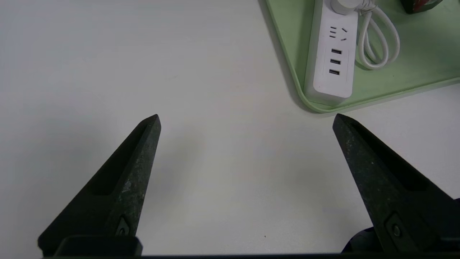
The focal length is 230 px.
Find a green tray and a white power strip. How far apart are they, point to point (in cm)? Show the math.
Green tray: pixel (424, 69), depth: about 31.9 cm
White power strip: pixel (328, 87), depth: about 27.1 cm
Difference across the image: about 15.9 cm
Depth difference = 31.9 - 27.1 = 4.8 cm
Total distance = sqrt(difference across the image^2 + depth difference^2) = sqrt(15.9^2 + 4.8^2) = 16.6 cm
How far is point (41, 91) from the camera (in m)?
0.282
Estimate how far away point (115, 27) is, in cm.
30.7
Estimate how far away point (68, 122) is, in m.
0.276
